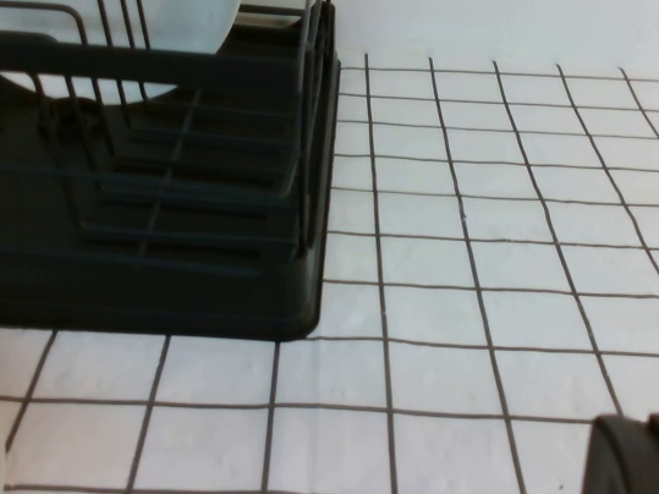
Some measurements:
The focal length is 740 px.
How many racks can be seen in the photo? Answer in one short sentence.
There is one rack in the photo.
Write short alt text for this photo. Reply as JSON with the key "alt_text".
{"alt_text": "A rack holding a pale dish, standing on a surface marked with a grid of dark lines"}
How far back from the lens is the surface at column 163, row 329 (meters)?
about 0.359 meters
What distance separates the dish rack @ column 142, row 204 from the surface at column 527, row 393 (meters)?
about 0.220 meters
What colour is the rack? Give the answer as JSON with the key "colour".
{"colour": "black"}
